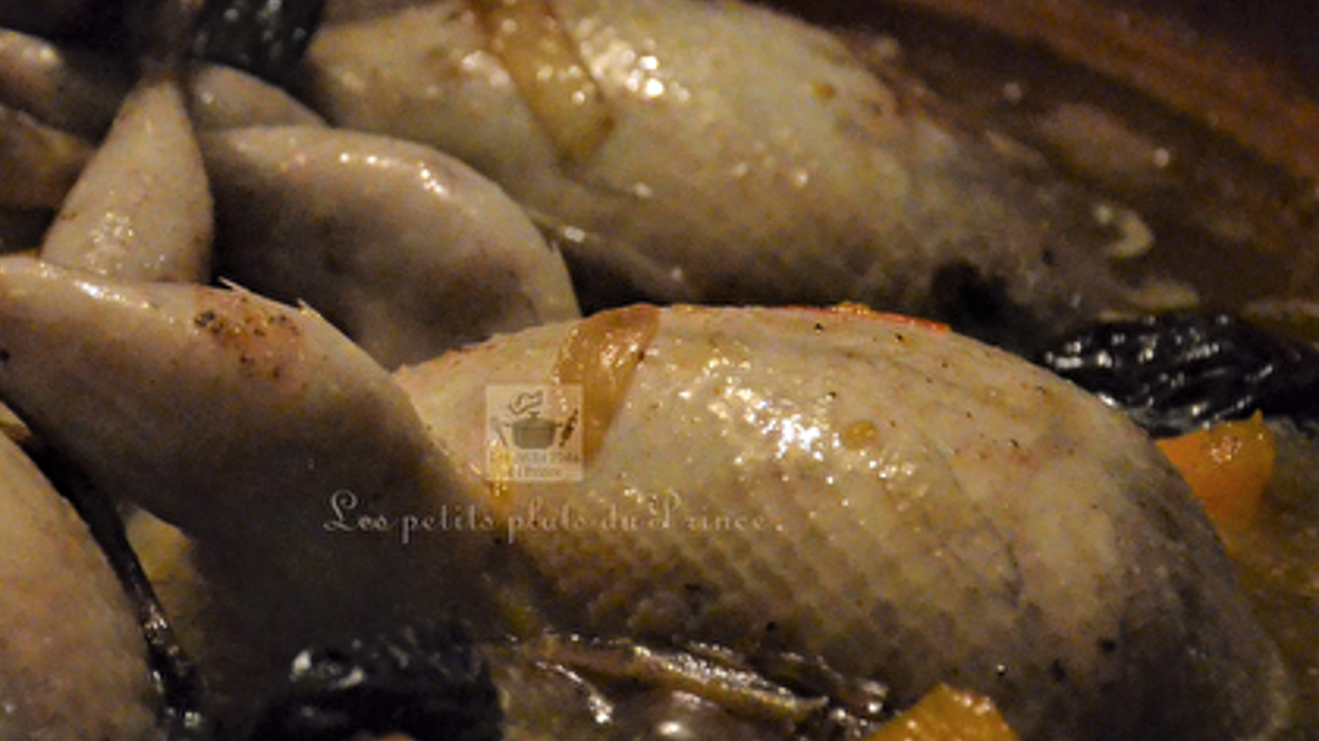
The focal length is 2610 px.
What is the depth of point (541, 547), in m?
0.248
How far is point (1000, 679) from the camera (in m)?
0.240
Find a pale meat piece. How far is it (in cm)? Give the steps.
Location: (877, 522)
Opposite edges: (400, 372), (1273, 648)
Size in pixels = sqrt((1273 - 400)**2 + (648 - 372)**2) = 916 px
Physical size ~ 8.6 cm
Distance from the camera = focal length * physical size / size in pixels = 2610 * 8.6 / 916 = 24.5 cm
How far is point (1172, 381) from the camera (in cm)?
29.4
